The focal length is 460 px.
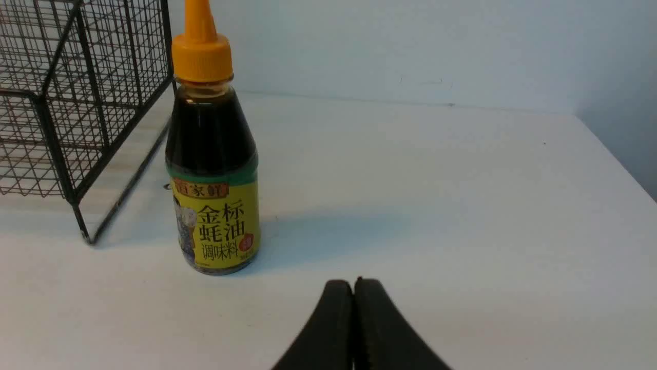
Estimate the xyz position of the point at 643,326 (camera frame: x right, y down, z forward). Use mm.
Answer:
(214, 92, 316)

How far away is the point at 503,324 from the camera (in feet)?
1.012

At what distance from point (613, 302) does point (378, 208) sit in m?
0.184

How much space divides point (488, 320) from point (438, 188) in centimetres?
14.8

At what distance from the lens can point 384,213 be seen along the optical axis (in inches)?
15.42

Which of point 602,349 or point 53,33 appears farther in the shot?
point 53,33

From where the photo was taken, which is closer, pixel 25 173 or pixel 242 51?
pixel 25 173

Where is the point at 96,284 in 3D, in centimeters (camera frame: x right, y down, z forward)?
(-15.1, 6.2, 30.4)

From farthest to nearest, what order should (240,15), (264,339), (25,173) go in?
(240,15)
(25,173)
(264,339)

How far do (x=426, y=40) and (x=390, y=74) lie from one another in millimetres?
57

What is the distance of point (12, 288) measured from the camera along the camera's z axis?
0.294 metres

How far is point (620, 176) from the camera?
0.477m

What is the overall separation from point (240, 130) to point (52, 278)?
0.527 ft

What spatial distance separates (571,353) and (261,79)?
1.425ft

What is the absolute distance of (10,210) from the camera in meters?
0.352

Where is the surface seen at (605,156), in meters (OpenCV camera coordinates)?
(0.300, -0.036, 0.506)

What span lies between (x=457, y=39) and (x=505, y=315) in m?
0.344

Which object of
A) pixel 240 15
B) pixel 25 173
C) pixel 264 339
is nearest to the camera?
pixel 264 339

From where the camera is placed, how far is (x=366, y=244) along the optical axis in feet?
1.176

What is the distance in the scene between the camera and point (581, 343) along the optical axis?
0.301 meters

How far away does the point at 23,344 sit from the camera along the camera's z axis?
26.6 cm

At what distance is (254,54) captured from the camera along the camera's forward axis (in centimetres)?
55.1

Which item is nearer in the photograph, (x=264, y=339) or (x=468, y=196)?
(x=264, y=339)
